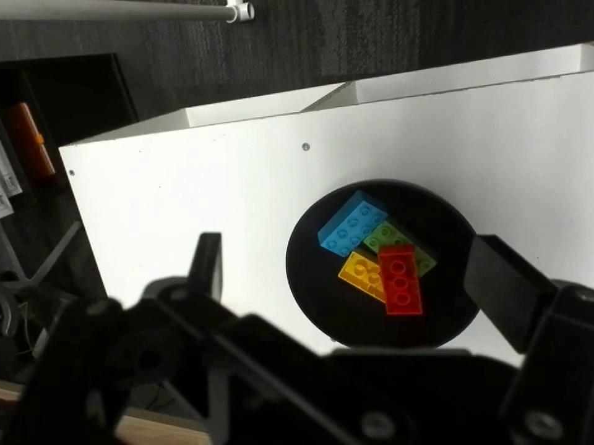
Q1. At what distance from the camera does the blue block at [353, 224] appear? No need to be exact.
A1. Approximately 397 mm.

Q2. I need to know if the white shelf at [183, 198] is closer than 1000 mm to the camera. (yes/no)
A2. Yes.

Q3. Range to the surface at [119, 117]? No need to be exact.
A3. Approximately 1351 mm.

Q4. What's the distance to the black bowl at [315, 271] from the camera position? No need to be exact.
A4. Approximately 446 mm.

Q5. Estimate how far from the lens the surface at [44, 154] is. No need to be exact.
A5. Approximately 1097 mm.

